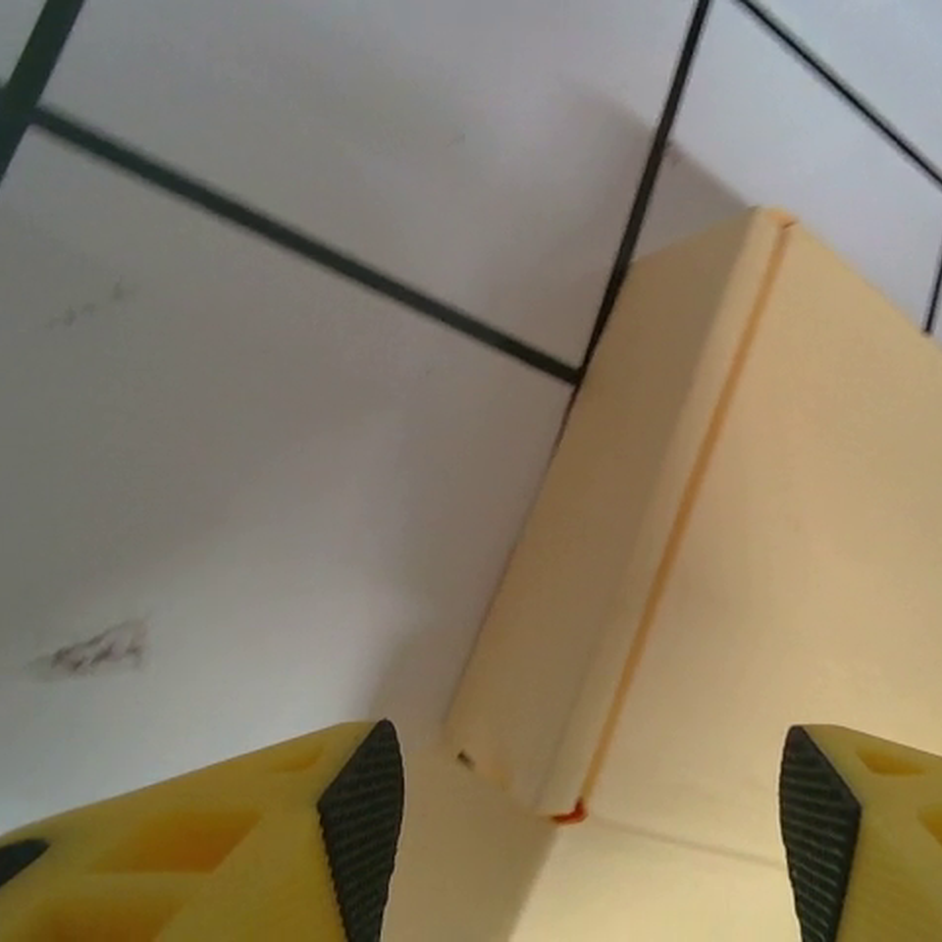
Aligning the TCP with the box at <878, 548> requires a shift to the right.
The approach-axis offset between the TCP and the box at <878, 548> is 55 millimetres.
